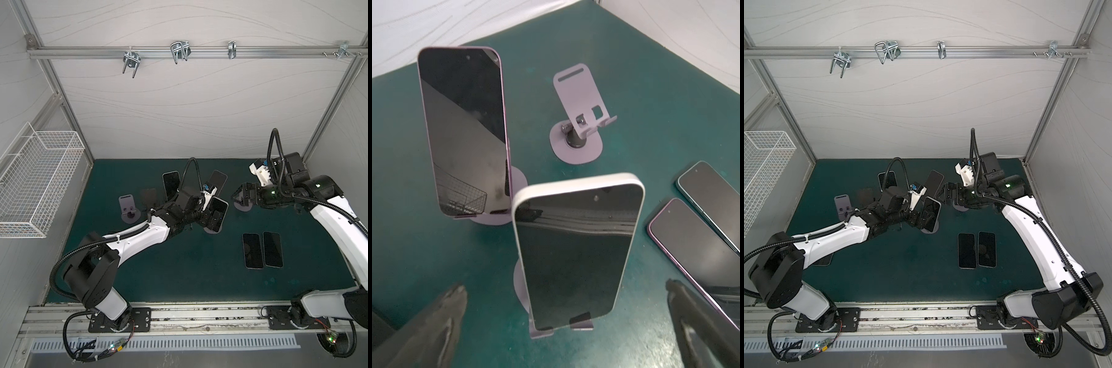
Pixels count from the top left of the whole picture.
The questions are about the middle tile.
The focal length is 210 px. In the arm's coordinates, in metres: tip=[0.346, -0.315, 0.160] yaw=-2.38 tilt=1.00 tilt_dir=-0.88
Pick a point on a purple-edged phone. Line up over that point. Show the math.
Purple-edged phone: at (463, 127)
Going straight down, the gripper lands at: (555, 299)
Error right in the picture ~ -0.089 m
Error up in the picture ~ 0.130 m
Picture right, in the arm's axes = (cos(yaw), sin(yaw)) = (cos(-2.38), sin(-2.38)) = (-0.724, -0.690)
Picture up, in the arm's axes = (-sin(yaw), cos(yaw)) = (0.690, -0.724)
Move = error right * picture right + error up * picture up = -0.089 * (-0.724, -0.690) + 0.130 * (0.690, -0.724) = (0.154, -0.033) m
Goal = tip + move = (0.346, -0.315) + (0.154, -0.033) = (0.500, -0.348) m
Distance to move = sqrt(0.154**2 + (-0.033)**2) = 0.157 m
Lined up before moving (within 0.02 m)? 0.157 >= 0.02, so no
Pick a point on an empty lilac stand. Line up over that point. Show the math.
Empty lilac stand: at (578, 92)
Going straight down, the gripper lands at: (555, 299)
Error right in the picture ~ 0.025 m
Error up in the picture ~ 0.216 m
Picture right, in the arm's axes = (cos(yaw), sin(yaw)) = (cos(-2.38), sin(-2.38)) = (-0.724, -0.690)
Picture up, in the arm's axes = (-sin(yaw), cos(yaw)) = (0.690, -0.724)
Move = error right * picture right + error up * picture up = 0.025 * (-0.724, -0.690) + 0.216 * (0.690, -0.724) = (0.131, -0.174) m
Goal = tip + move = (0.346, -0.315) + (0.131, -0.174) = (0.477, -0.489) m
Distance to move = sqrt(0.131**2 + (-0.174)**2) = 0.218 m
Lined up before moving (within 0.02 m)? 0.218 >= 0.02, so no
